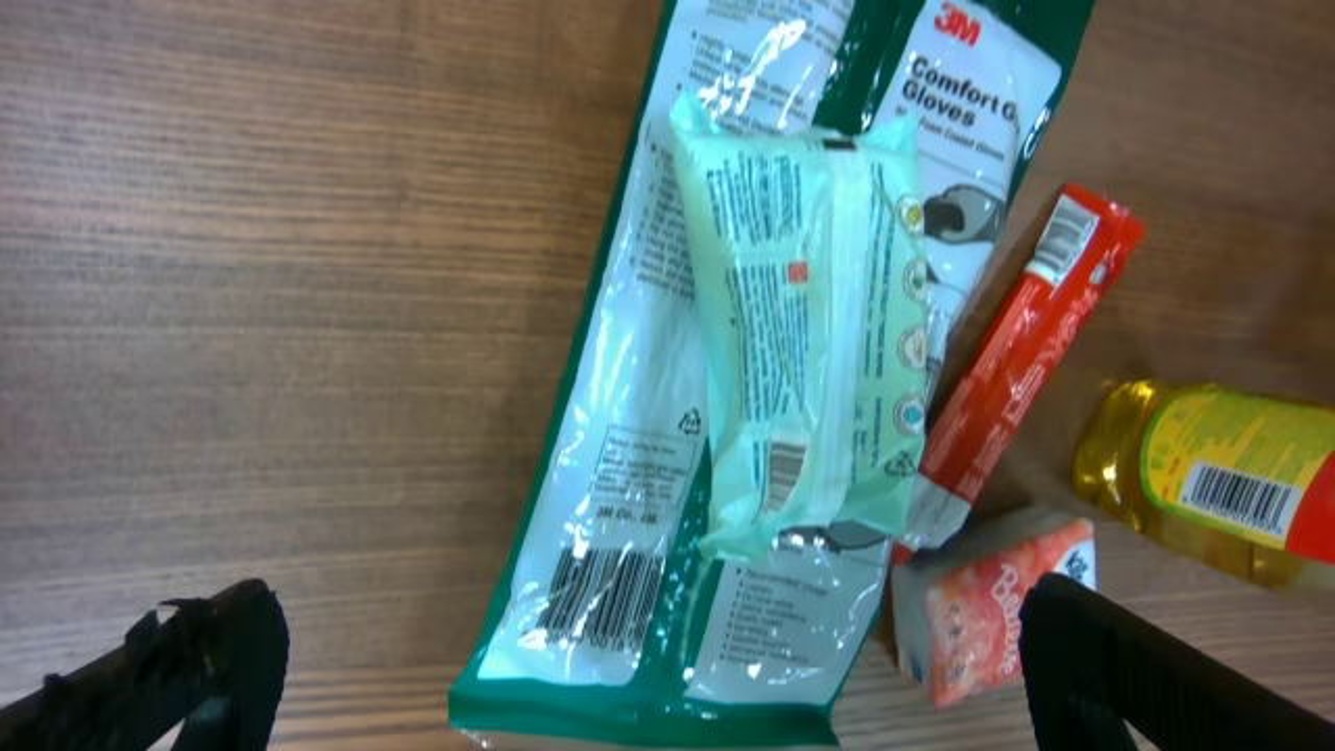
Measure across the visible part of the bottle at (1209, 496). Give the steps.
Real span ≈ 6.0 cm
Opposite edges: (1197, 557), (1230, 391)
Apparent span = √((1230 − 1197)² + (557 − 391)²) = 169 px
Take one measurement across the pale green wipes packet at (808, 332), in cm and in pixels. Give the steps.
Real span ≈ 11.2 cm
Opposite edges: (795, 139), (822, 524)
Apparent span = √((822 − 795)² + (524 − 139)²) = 386 px
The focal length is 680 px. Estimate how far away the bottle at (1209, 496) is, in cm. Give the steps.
Distance = focal length × real span / apparent span = 680 × 6.0 / 169 = 24.1 cm
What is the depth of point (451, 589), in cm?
21.0
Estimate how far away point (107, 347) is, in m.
0.174
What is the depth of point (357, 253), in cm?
18.7
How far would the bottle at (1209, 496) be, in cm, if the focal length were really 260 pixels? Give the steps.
Distance = focal length × real span / apparent span = 260 × 6.0 / 169 = 9.2 cm
